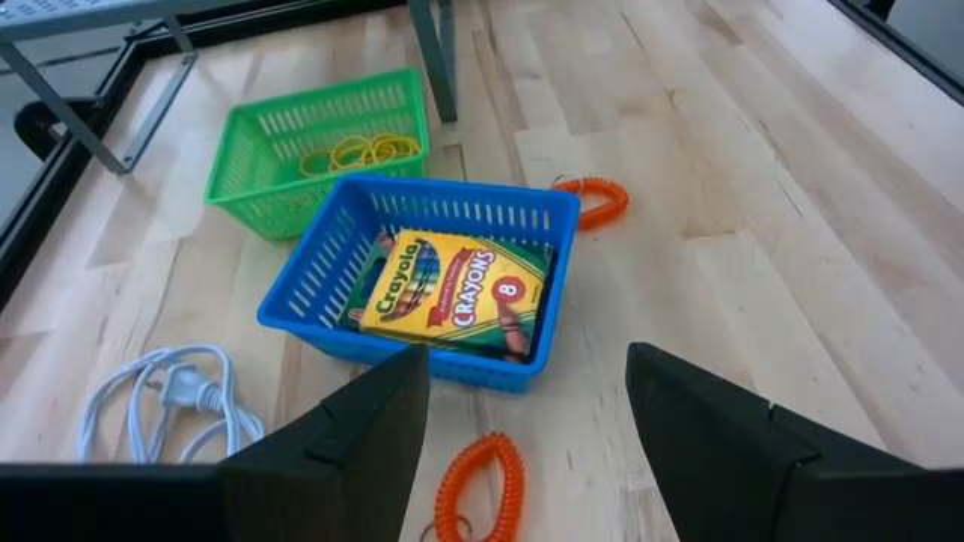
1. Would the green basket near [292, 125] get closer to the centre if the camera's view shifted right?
no
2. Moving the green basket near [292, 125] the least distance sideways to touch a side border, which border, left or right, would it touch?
left
